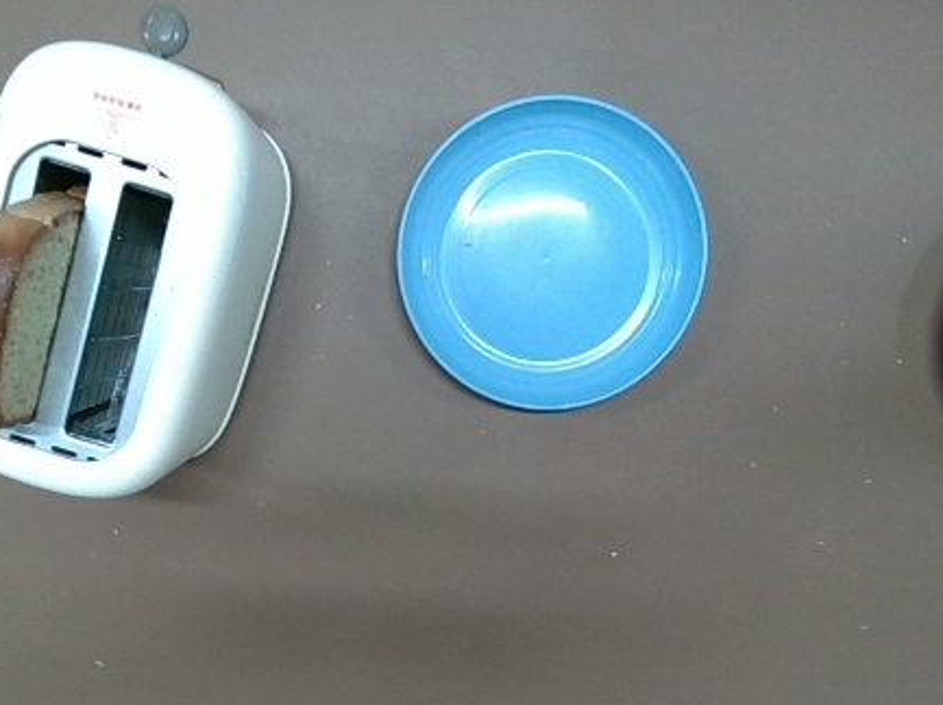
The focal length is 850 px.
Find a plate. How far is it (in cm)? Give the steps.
Pixel: (552, 229)
Endpoints: (553, 96), (553, 410)
Size in pixels = 410 - 96 = 314 px
True size: about 19.9 cm
Depth = focal length * true size / size in pixels = 850 * 19.9 / 314 = 53.9 cm
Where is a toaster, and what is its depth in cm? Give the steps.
Pixel: (184, 183)
Endpoints: (49, 487), (182, 23)
Size in pixels = sqrt((182 - 49)^2 + (487 - 23)^2) = 483 px
True size: about 24.3 cm
Depth = focal length * true size / size in pixels = 850 * 24.3 / 483 = 42.8 cm
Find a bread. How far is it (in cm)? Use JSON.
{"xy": [18, 270], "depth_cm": 35.1}
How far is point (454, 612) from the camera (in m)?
0.606
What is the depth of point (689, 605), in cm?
60.3
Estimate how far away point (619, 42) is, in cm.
54.0
